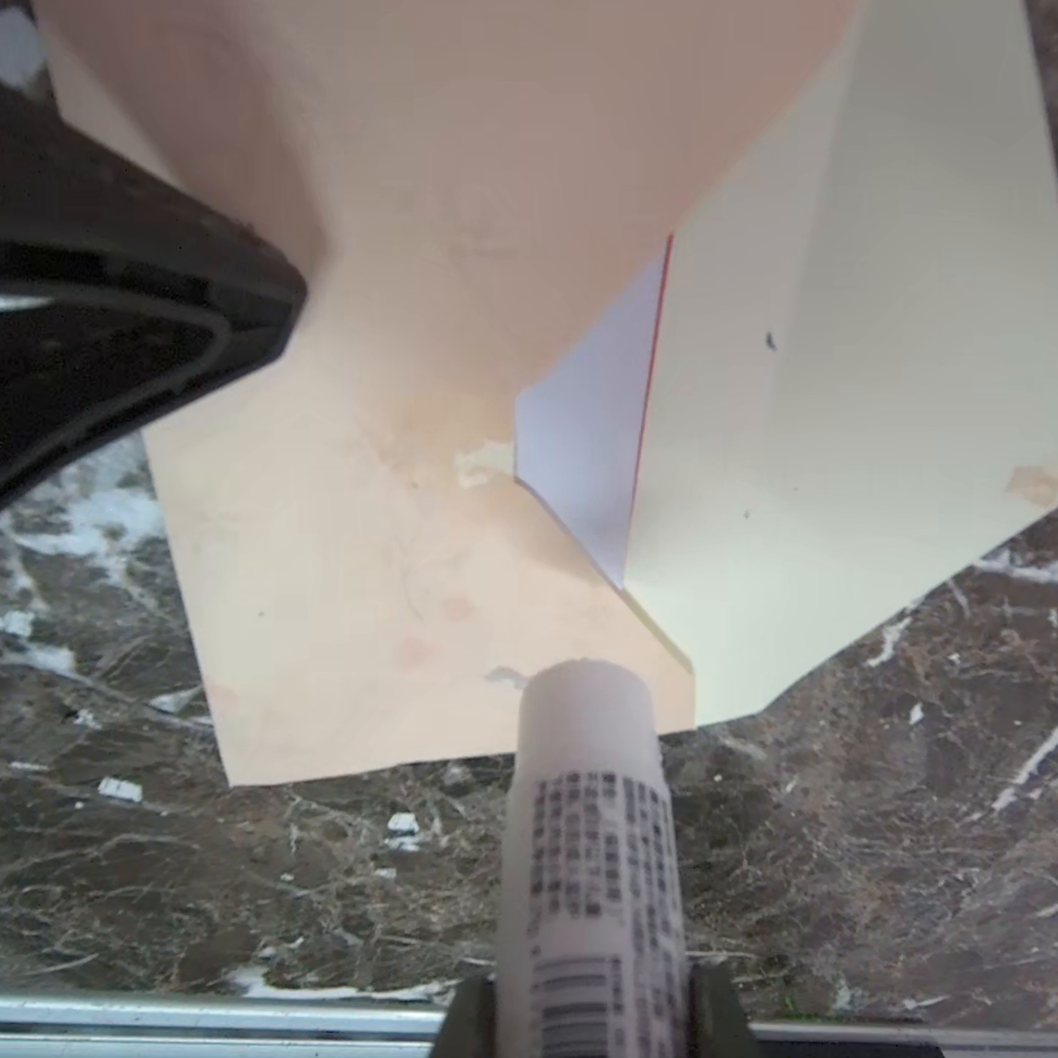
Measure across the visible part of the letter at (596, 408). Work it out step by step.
Physical span ≈ 2.4 cm
Opposite edges: (520, 397), (645, 415)
Span in pixels = √((645 − 520)² + (415 − 397)²) = 126 px
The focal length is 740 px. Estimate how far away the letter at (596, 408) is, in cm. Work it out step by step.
Depth = focal length × physical span / span in pixels = 740 × 2.4 / 126 = 14.1 cm
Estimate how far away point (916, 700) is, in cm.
20.6
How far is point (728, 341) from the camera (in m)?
0.134
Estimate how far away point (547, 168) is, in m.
0.113
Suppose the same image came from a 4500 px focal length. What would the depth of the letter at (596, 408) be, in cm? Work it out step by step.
Depth = focal length × physical span / span in pixels = 4500 × 2.4 / 126 = 85.7 cm
